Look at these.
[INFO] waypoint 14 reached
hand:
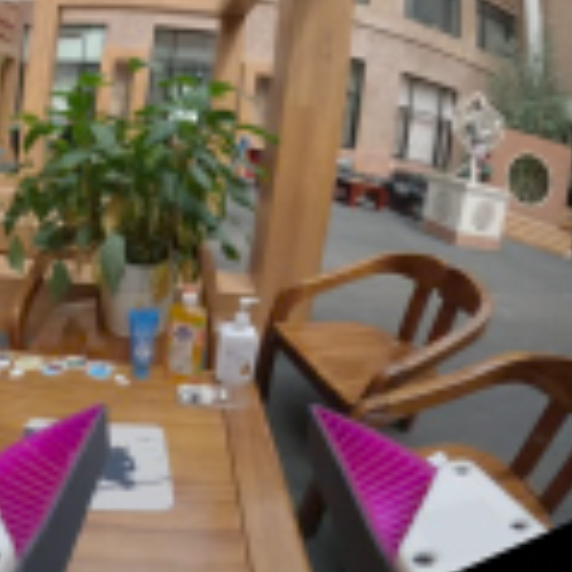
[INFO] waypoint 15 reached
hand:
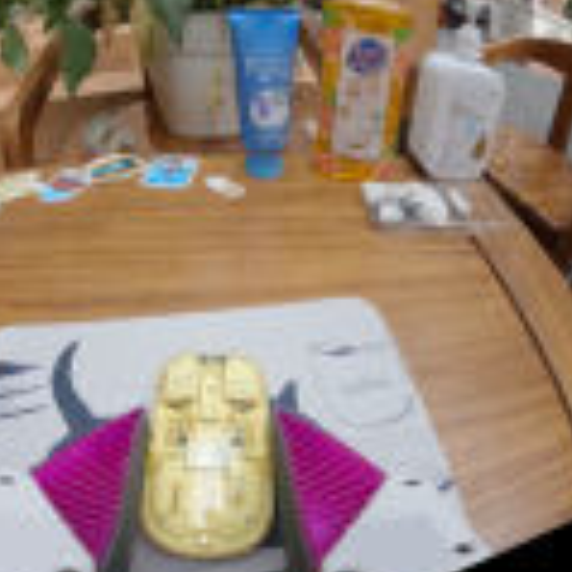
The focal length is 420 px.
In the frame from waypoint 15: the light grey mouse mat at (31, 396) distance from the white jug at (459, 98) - 0.43 meters
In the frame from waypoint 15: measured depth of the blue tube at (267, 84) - 0.34 meters
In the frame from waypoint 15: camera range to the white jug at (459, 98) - 0.35 meters
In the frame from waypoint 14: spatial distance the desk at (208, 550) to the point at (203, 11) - 5.18 meters
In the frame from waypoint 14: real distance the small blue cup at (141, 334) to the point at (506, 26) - 11.34 meters
